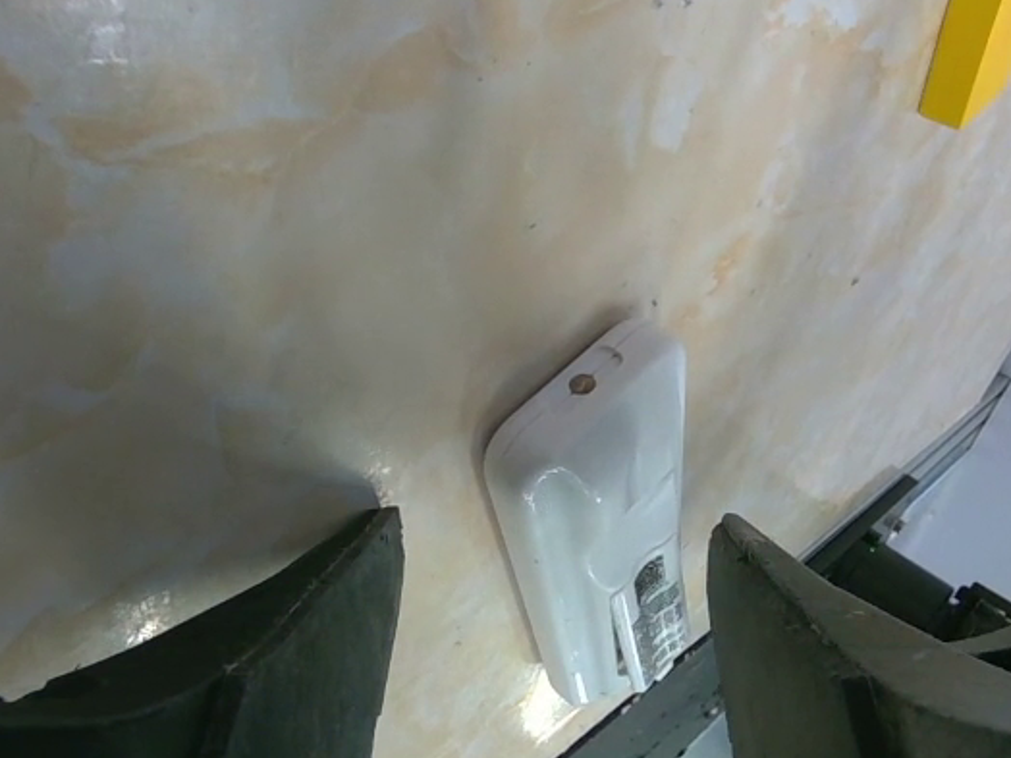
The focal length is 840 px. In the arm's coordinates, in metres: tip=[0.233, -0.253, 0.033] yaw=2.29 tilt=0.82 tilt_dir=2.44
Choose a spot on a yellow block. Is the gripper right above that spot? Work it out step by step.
Yellow block: pixel (990, 41)
Going straight down, the gripper lands at: (478, 483)
Gap right in the picture ~ 0.167 m
Gap up in the picture ~ 0.044 m
Picture right, in the arm's axes = (cos(yaw), sin(yaw)) = (cos(2.29), sin(2.29)) = (-0.659, 0.752)
Picture up, in the arm's axes = (-sin(yaw), cos(yaw)) = (-0.752, -0.659)
Move = gap right * picture right + gap up * picture up = 0.167 * (-0.659, 0.752) + 0.044 * (-0.752, -0.659) = (-0.143, 0.097) m
Target = tip + move = (0.233, -0.253) + (-0.143, 0.097) = (0.090, -0.156) m
Distance to move = sqrt((-0.143)**2 + 0.097**2) = 0.173 m
Lined up (within 0.02 m)? 0.173 >= 0.02, so no
